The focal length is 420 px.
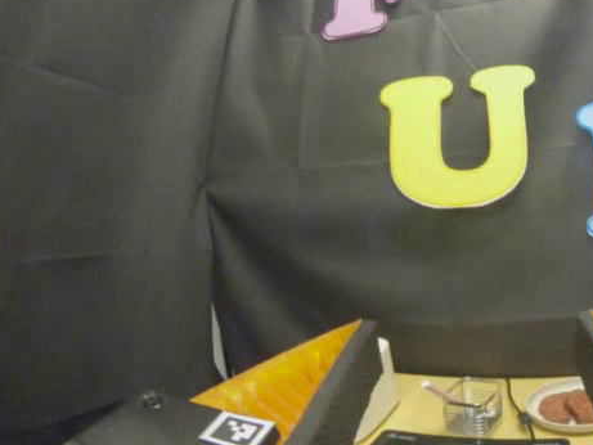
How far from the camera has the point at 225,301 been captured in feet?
3.683

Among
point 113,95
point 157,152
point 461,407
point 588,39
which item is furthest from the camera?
point 157,152

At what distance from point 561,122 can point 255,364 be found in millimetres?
1054

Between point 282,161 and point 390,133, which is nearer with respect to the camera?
point 390,133

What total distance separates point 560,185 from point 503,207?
0.130 m

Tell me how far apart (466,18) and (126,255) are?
3.325 feet

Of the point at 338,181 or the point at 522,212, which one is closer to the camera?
the point at 522,212

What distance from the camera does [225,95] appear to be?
113.4 centimetres

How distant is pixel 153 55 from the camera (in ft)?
3.134

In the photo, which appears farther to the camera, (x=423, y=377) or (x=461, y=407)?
(x=423, y=377)

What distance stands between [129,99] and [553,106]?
3.212 feet

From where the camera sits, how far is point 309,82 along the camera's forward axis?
3.353 feet

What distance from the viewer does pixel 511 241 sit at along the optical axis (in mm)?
756

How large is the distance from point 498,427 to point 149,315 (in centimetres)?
75.2

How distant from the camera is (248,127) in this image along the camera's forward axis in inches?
42.91

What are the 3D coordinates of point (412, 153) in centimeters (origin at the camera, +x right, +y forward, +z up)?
(25.0, 85.4, 16.9)

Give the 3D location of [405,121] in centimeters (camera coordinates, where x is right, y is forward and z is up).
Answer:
(23.9, 86.4, 25.5)

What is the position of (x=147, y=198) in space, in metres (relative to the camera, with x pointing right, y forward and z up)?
(-0.364, 0.945, 0.044)

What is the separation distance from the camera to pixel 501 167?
2.472 feet

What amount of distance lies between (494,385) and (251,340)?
2.161 ft

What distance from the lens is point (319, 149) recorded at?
0.984 m

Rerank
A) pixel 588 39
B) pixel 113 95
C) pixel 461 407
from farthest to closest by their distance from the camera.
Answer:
pixel 113 95
pixel 588 39
pixel 461 407

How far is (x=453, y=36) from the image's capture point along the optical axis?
2.686 feet
